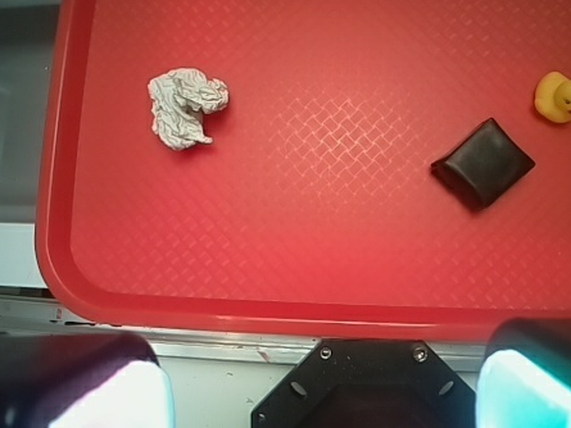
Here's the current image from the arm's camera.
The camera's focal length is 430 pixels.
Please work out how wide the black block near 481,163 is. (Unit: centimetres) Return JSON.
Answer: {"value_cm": 5.1}
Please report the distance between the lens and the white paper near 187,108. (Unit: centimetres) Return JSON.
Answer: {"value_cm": 27.7}
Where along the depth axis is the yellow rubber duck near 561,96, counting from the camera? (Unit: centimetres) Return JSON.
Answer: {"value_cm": 27.6}
